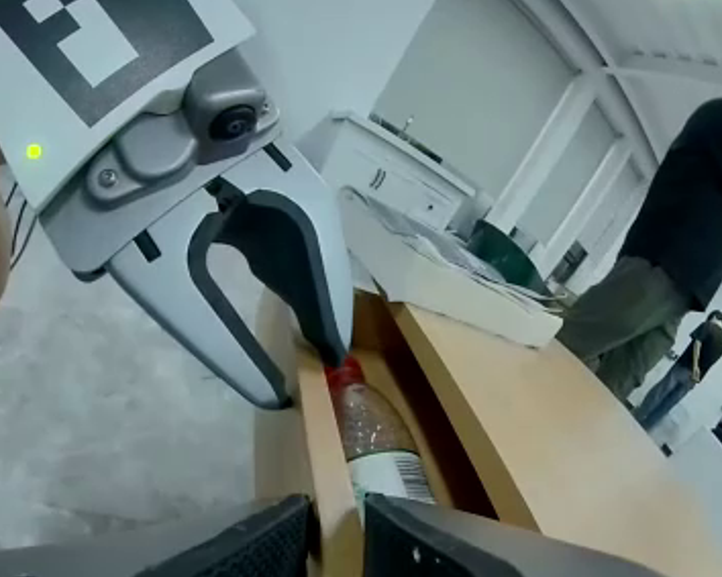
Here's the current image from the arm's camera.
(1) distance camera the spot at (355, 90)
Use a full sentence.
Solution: The spot at (355, 90) appears at a camera distance of 207.4 cm.
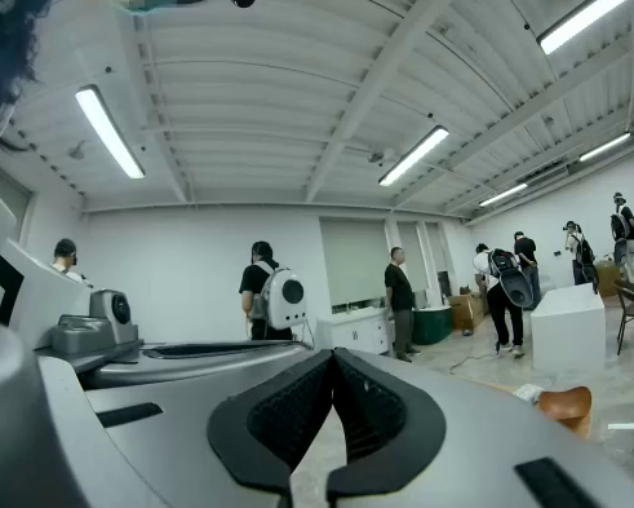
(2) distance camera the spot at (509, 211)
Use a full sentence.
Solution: The spot at (509, 211) appears at a camera distance of 358.8 cm.
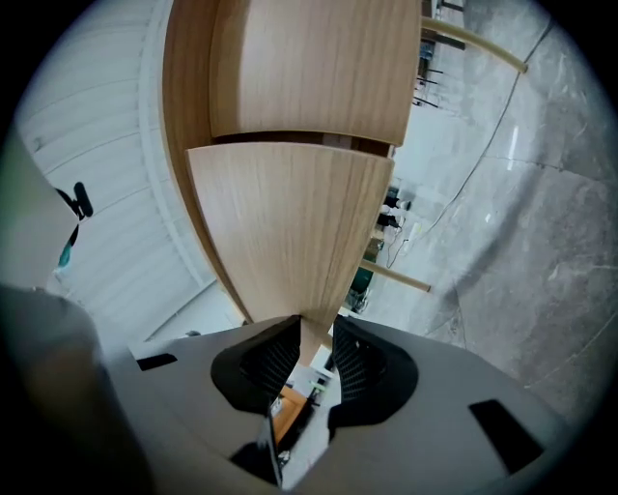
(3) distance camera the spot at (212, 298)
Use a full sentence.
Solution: The spot at (212, 298) appears at a camera distance of 240.9 cm.
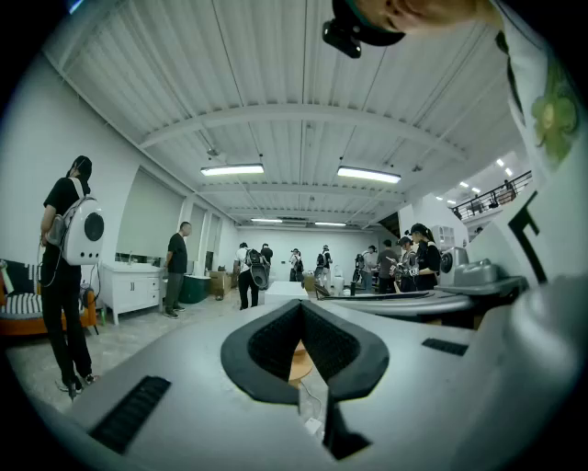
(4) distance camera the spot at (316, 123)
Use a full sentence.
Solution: The spot at (316, 123) appears at a camera distance of 159.1 cm.
